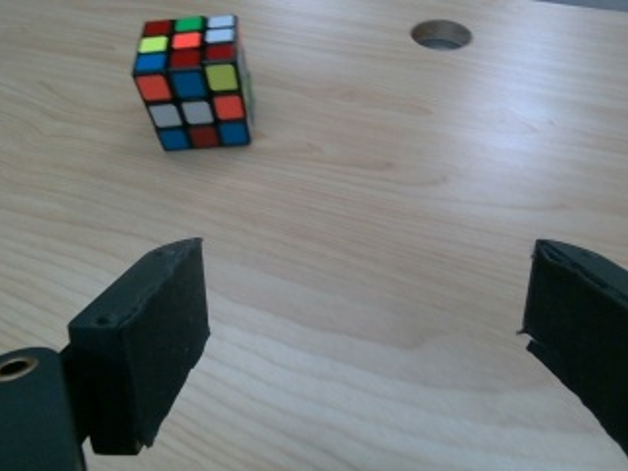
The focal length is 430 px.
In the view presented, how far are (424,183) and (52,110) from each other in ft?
0.86

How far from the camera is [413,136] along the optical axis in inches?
10.63

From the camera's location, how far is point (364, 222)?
9.05 inches

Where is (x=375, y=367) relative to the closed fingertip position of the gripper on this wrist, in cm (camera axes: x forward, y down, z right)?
(7.0, 5.0, 1.3)

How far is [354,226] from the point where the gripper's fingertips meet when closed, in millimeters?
117

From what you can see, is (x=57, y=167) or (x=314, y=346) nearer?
(x=314, y=346)

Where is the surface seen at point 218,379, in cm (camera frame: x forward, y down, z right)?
(18.3, 6.1, -4.0)

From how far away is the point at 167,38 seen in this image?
246mm

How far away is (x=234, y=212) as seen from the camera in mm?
239

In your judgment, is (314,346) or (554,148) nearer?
(314,346)

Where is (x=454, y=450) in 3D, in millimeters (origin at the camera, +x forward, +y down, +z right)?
(160, 82, 54)

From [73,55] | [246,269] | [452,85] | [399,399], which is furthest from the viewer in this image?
[73,55]

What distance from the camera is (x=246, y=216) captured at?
0.24m

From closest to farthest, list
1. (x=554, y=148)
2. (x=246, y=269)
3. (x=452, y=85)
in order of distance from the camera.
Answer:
1. (x=246, y=269)
2. (x=554, y=148)
3. (x=452, y=85)

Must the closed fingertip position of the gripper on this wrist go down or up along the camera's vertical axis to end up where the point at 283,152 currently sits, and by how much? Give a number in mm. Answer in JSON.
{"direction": "up", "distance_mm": 58}

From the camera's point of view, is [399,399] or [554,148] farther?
[554,148]

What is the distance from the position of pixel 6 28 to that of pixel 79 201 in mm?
251

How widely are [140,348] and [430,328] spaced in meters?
0.15

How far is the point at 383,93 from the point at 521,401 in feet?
0.71

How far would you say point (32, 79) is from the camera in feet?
1.09

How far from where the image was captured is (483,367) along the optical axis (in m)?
0.18

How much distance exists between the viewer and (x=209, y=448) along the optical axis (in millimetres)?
167

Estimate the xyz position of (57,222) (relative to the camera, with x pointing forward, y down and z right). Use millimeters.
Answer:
(242, -7, -142)

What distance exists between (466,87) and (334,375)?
22.6 centimetres

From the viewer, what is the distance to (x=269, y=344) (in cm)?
19.1

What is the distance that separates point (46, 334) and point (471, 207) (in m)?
0.22

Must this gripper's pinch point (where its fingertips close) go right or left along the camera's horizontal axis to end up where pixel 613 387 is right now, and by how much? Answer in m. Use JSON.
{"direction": "right", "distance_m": 0.033}
